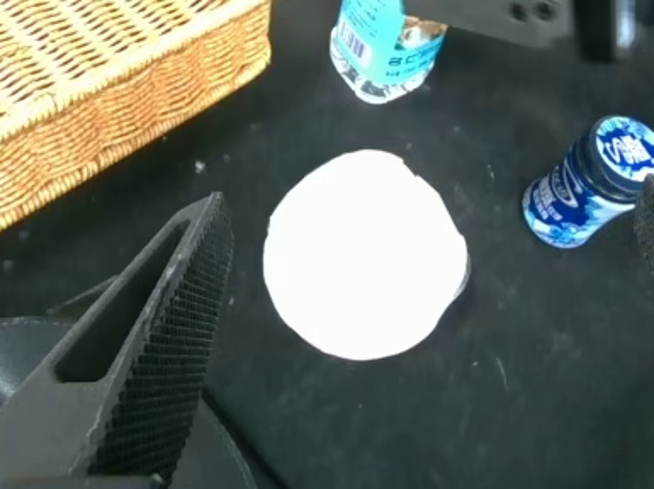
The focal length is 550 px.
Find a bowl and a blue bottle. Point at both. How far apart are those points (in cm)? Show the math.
Bowl: at (364, 255), depth ≈ 27.8 cm
Blue bottle: at (593, 182), depth ≈ 28.5 cm
Difference across the image ≈ 12.5 cm
Depth difference = 28.5 - 27.8 = 0.7 cm
Total distance = √(difference across the image² + depth difference²) = √(12.5² + 0.7²) = 12.5 cm
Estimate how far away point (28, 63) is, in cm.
29.0
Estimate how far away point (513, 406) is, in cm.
28.9
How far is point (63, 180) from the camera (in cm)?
26.9
